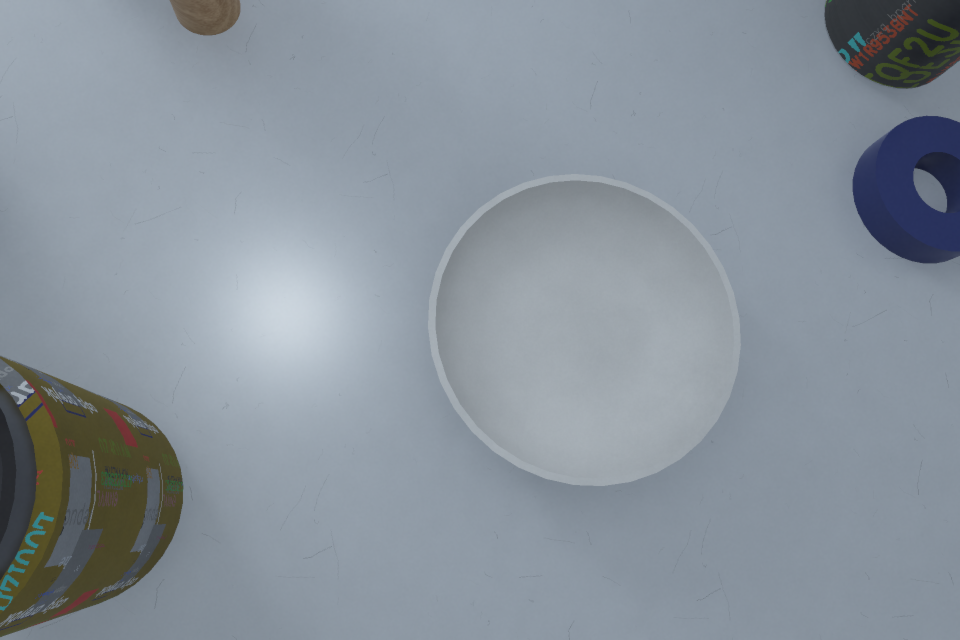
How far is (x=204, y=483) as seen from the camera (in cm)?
32.0

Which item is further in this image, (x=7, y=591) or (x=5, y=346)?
(x=5, y=346)

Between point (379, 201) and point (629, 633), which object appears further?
point (379, 201)

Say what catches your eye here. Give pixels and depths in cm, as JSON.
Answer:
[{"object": "bowl", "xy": [584, 330], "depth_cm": 35.1}]

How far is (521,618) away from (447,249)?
0.515 feet

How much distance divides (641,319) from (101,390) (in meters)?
0.236

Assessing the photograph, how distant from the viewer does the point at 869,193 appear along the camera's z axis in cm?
37.7

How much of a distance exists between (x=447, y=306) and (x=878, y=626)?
235mm

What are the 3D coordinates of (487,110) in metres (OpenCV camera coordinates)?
(0.004, -0.102, 0.376)

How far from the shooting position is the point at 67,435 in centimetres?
20.4

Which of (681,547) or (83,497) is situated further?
(681,547)

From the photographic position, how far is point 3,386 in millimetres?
194

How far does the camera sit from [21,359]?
32.2 centimetres

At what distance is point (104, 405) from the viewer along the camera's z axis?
0.850 feet

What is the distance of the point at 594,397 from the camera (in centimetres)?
34.5

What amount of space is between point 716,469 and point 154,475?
234mm

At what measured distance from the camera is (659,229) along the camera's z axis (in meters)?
0.349

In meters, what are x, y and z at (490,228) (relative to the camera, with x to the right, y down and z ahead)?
(0.005, -0.040, 0.340)
